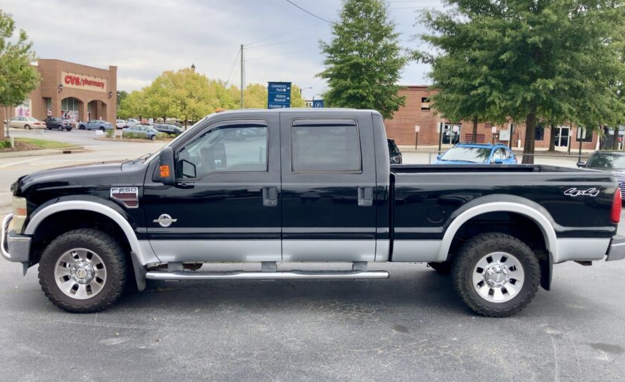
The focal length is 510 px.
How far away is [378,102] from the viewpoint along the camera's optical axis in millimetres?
33352

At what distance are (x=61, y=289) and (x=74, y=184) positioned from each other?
1039mm

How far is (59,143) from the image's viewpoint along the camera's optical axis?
34.5m

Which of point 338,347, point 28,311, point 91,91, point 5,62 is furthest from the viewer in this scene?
point 91,91

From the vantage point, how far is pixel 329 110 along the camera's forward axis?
16.7 feet

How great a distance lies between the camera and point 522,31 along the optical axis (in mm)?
16358

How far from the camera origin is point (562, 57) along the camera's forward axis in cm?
1690

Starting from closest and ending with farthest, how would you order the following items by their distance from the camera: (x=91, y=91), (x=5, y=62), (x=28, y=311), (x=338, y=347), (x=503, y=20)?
(x=338, y=347) < (x=28, y=311) < (x=503, y=20) < (x=5, y=62) < (x=91, y=91)

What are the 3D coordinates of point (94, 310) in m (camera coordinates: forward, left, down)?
(5.03, 2.13, 1.17)

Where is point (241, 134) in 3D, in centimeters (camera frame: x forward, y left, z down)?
(502, 69, -55)

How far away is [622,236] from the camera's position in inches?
205

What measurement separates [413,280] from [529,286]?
169 cm

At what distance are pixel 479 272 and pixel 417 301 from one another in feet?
2.77

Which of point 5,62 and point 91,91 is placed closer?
point 5,62

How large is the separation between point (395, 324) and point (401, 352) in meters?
0.66

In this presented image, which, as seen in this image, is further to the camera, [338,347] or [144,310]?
[144,310]

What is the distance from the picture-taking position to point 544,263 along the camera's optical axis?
539 cm

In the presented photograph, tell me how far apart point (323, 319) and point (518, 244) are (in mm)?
2038

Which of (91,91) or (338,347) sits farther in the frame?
(91,91)

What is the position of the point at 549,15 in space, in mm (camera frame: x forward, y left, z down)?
(15756, -7272, -5367)

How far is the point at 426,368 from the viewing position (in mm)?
3930

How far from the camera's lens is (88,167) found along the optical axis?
516cm

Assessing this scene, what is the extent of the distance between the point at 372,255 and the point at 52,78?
65.2 metres
